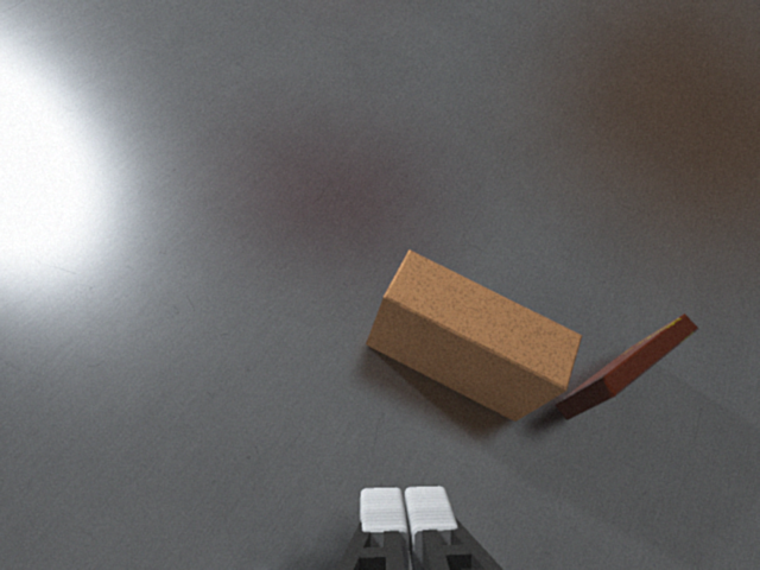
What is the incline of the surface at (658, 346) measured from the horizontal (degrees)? 1
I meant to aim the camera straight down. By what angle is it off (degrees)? 30
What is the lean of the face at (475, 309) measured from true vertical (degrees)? 90
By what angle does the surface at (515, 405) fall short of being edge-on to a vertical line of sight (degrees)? 0
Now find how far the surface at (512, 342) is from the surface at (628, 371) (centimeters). 5
